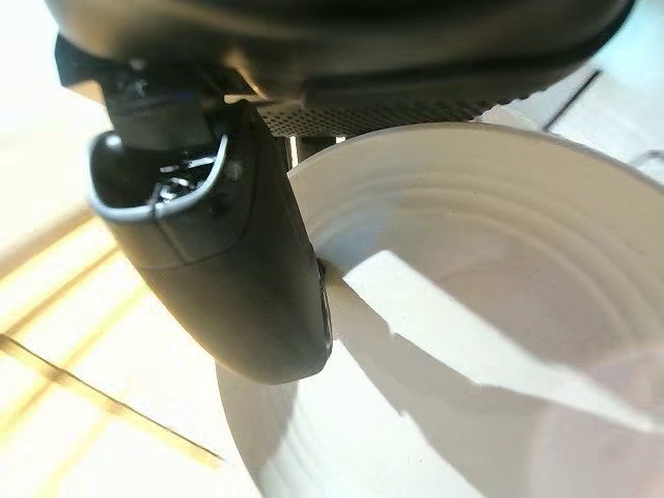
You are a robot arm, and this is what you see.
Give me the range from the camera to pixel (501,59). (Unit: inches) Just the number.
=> 2.3
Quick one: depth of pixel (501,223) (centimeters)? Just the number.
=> 10.6
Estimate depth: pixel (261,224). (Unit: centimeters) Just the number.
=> 5.9
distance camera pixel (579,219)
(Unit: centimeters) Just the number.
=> 9.3
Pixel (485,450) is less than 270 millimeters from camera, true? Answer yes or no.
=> Yes
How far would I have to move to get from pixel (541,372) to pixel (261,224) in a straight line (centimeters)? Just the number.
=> 11.7
